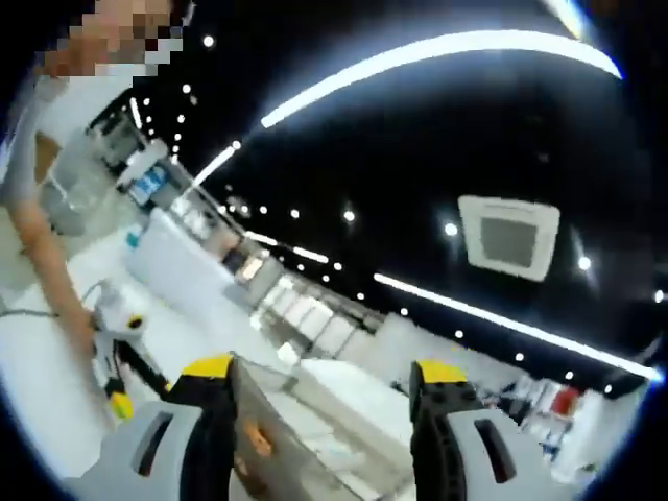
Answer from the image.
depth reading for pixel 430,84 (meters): 1.2
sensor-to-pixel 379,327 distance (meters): 5.4
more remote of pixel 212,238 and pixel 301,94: pixel 212,238
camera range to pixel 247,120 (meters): 2.7
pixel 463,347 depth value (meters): 4.2
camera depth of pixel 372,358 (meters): 4.9
